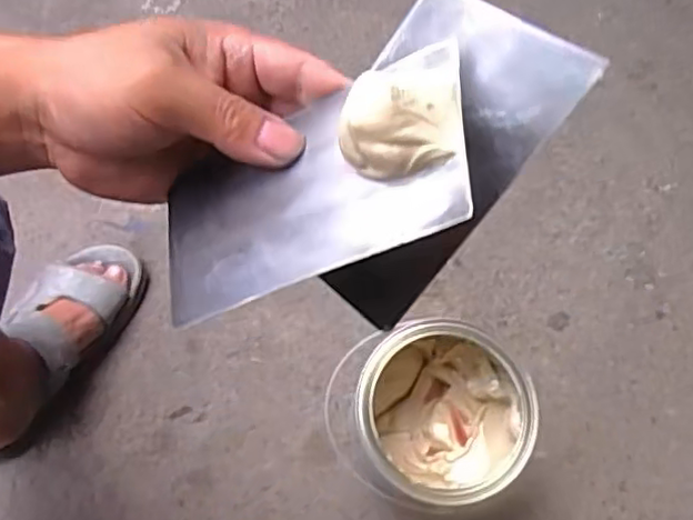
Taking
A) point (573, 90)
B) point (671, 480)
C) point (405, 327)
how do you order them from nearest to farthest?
point (573, 90)
point (405, 327)
point (671, 480)

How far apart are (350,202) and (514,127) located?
0.071m

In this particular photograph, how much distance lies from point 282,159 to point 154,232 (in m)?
0.580

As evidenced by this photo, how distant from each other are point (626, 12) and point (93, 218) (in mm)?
755

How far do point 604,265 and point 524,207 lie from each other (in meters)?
0.117

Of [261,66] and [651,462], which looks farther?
[651,462]

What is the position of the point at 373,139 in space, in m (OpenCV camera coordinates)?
(0.009, -0.042, 0.240)

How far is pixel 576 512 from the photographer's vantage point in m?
0.726

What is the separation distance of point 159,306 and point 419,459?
1.101 ft

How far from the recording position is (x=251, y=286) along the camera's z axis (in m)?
0.264

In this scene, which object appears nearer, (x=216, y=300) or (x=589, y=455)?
(x=216, y=300)

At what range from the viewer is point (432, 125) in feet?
0.804

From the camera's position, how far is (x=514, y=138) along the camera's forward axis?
0.269 m

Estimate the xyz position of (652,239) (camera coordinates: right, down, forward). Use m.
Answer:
(0.369, -0.025, 0.838)

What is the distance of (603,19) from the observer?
0.944m

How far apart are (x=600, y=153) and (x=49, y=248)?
2.223 ft

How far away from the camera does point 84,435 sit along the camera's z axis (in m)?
0.746

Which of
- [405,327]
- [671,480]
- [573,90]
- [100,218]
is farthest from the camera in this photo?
[100,218]

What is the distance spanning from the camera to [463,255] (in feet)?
2.676

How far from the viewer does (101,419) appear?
29.59 inches

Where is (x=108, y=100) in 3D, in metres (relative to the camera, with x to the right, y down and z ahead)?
(-0.088, -0.059, 0.255)

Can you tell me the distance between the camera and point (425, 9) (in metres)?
0.278

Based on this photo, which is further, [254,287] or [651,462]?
[651,462]
